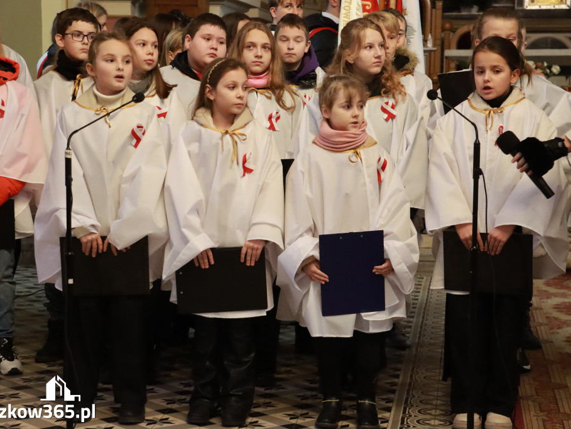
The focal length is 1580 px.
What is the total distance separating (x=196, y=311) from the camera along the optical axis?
709 cm

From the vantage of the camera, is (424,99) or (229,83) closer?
(229,83)

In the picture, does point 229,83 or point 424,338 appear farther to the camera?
point 424,338

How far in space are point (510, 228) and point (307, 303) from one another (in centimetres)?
97

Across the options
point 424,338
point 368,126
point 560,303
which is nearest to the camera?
point 368,126

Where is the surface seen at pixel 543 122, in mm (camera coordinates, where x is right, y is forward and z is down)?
(1196, 7314, -424)

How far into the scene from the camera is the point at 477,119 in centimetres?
736

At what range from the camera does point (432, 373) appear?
8618 mm

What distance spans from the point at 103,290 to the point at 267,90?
1955 mm

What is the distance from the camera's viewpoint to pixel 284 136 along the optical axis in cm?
877

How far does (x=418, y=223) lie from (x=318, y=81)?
3.76 feet

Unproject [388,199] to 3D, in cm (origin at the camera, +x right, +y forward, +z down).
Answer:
(47, 713, -7)

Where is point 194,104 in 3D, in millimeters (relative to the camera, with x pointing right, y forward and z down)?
(-446, 7717, -536)

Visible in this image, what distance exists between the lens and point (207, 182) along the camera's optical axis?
7.29 metres

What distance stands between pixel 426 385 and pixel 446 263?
128 centimetres

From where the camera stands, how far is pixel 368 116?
845cm

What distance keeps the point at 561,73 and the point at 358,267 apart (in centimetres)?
1453

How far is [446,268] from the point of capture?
7115 millimetres

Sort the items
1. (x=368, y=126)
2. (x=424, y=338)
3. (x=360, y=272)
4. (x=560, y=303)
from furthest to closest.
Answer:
(x=560, y=303) → (x=424, y=338) → (x=368, y=126) → (x=360, y=272)

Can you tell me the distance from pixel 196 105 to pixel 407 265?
4.23 feet

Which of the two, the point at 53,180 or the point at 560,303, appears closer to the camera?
the point at 53,180

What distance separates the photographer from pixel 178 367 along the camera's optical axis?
8873mm

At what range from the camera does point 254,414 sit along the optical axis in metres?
7.43
